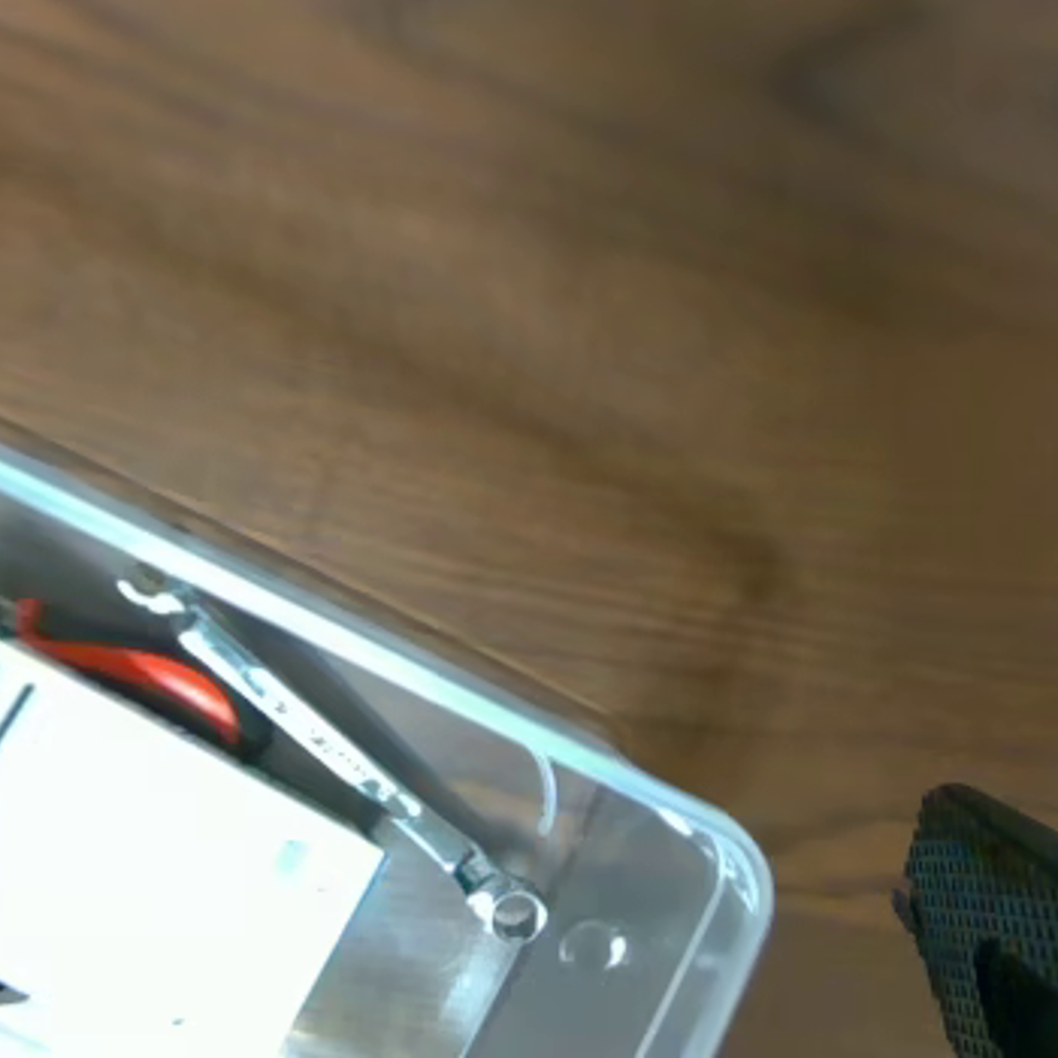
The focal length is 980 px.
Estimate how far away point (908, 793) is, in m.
0.318
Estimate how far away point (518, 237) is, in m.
0.304
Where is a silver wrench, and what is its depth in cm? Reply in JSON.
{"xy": [503, 896], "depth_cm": 31.0}
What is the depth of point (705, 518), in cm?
31.0
